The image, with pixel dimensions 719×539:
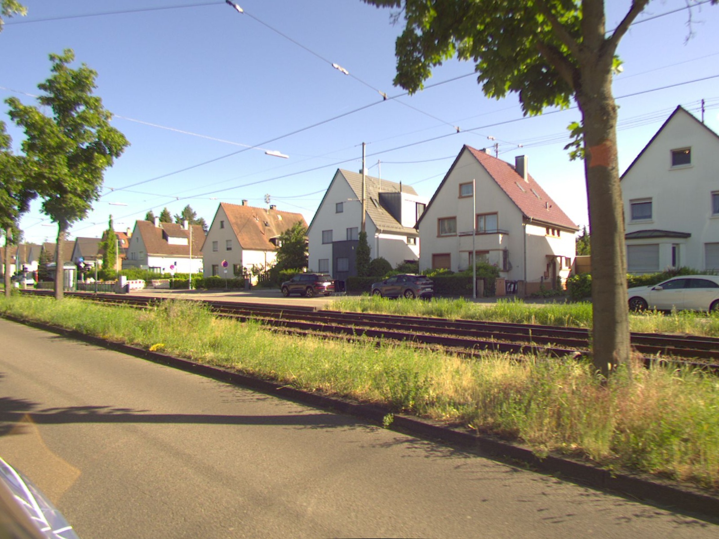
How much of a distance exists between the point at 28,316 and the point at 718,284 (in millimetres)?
23928

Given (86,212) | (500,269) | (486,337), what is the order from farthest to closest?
1. (500,269)
2. (86,212)
3. (486,337)

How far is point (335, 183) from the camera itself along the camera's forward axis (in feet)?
144

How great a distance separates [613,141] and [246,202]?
203ft

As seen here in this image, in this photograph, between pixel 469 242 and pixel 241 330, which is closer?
pixel 241 330

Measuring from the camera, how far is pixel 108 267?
233 ft

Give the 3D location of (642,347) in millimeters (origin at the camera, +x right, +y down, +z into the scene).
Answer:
(5509, 1474, 8458)

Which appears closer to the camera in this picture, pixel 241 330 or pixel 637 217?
pixel 241 330

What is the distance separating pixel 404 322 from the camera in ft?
47.3

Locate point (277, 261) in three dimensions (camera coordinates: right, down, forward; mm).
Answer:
(-9152, -934, 51210)

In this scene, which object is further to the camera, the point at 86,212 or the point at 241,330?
the point at 86,212

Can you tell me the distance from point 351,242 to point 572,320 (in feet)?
96.3

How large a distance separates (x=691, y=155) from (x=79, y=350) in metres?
29.2

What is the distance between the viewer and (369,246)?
3347cm

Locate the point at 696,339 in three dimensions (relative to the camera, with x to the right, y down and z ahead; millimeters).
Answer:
(7112, 1435, 9112)

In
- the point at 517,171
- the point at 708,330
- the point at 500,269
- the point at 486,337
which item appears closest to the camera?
the point at 486,337

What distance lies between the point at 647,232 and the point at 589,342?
19.3 metres

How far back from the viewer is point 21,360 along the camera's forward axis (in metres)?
8.15

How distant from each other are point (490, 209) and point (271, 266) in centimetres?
2477

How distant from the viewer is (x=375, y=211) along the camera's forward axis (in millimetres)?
41862

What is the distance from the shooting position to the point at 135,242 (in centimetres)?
7900

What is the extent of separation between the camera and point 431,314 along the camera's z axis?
50.2 ft

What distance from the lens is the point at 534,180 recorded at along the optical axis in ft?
133
